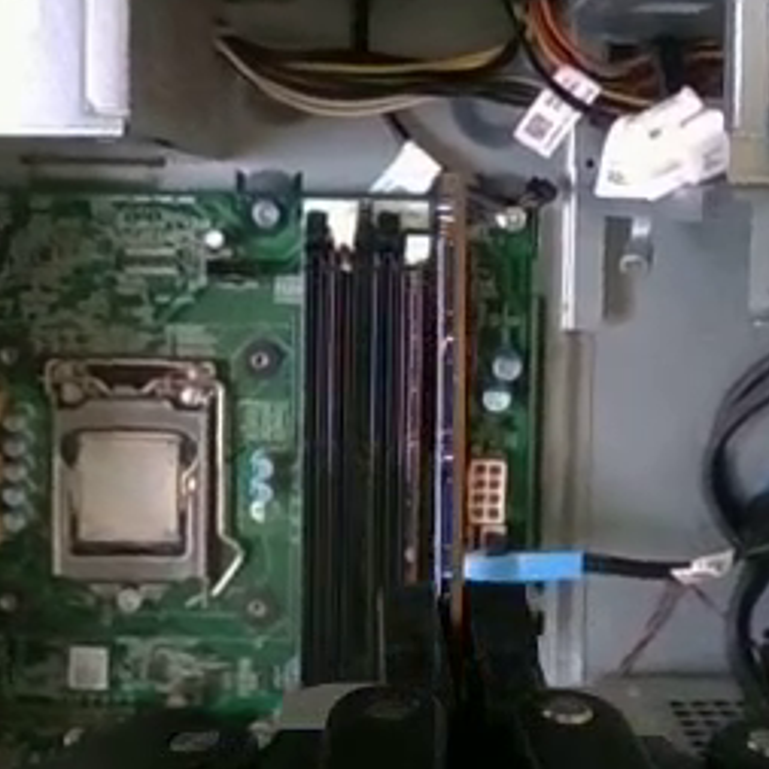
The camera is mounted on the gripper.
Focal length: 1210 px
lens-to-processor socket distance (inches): 13.9
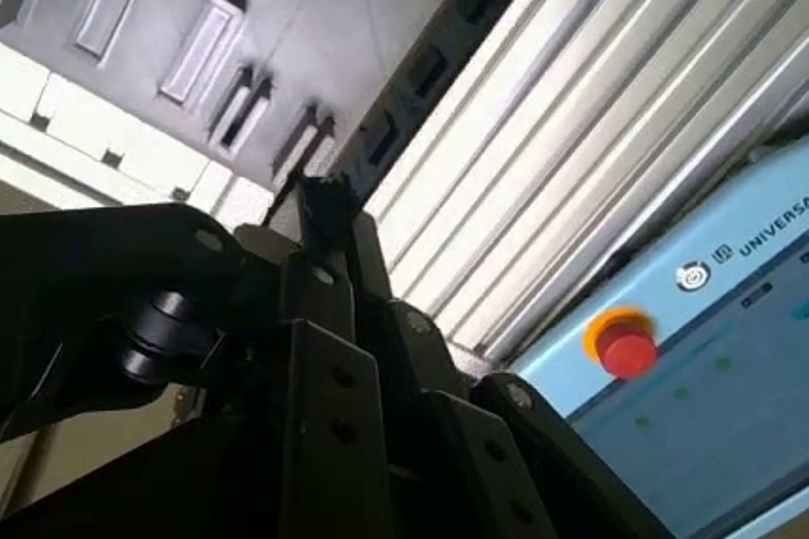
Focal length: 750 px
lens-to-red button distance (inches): 15.0
